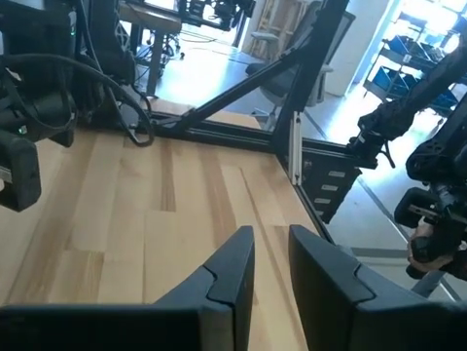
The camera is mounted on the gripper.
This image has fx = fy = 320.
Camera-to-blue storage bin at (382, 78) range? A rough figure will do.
4205 millimetres.

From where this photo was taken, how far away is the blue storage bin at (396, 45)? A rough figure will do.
3982 millimetres.

